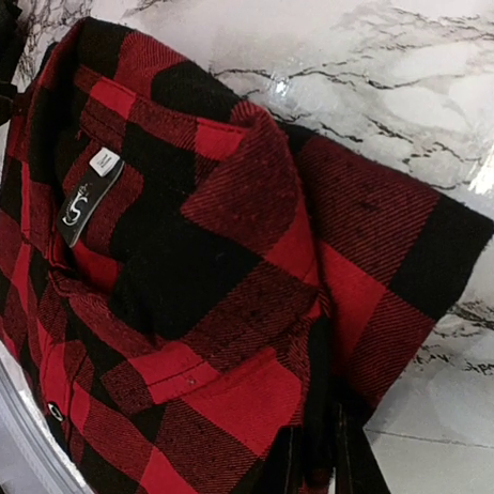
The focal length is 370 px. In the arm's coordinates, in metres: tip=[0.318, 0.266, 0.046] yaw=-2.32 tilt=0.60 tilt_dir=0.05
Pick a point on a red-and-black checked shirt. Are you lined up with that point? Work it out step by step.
Red-and-black checked shirt: at (164, 337)
Going straight down, the gripper lands at: (307, 440)
Offset right in the image: about -0.042 m
Offset up in the image: about 0.026 m
Image right, in the arm's axes = (cos(yaw), sin(yaw)) = (cos(-2.32), sin(-2.32)) = (-0.681, -0.732)
Image up, in the arm's axes = (-sin(yaw), cos(yaw)) = (0.732, -0.681)
Move = offset right * image right + offset up * image up = -0.042 * (-0.681, -0.732) + 0.026 * (0.732, -0.681) = (0.048, 0.013) m
New position = tip + move = (0.318, 0.266) + (0.048, 0.013) = (0.366, 0.279) m
Length of the move = sqrt(0.048^2 + 0.013^2) = 0.050 m
Lined up (within 0.02 m)? 0.050 >= 0.02, so no
